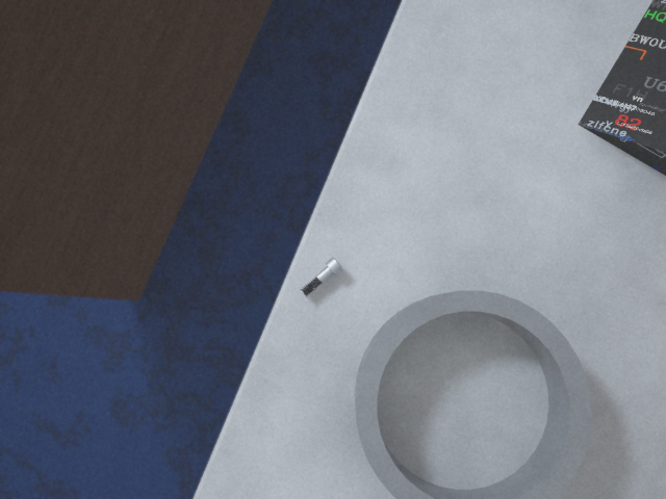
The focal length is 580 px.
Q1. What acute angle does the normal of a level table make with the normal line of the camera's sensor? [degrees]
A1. 7°

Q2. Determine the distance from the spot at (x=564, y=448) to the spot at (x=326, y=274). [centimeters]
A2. 12 cm

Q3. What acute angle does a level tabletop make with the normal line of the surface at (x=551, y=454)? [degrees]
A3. 0°

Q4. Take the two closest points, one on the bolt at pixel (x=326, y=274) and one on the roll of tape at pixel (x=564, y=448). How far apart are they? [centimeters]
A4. 3 cm

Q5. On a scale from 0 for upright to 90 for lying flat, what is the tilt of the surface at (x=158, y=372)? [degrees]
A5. 90°

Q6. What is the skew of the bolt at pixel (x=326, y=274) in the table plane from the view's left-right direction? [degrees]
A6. 41°

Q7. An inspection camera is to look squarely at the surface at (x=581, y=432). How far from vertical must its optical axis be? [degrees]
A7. 0°

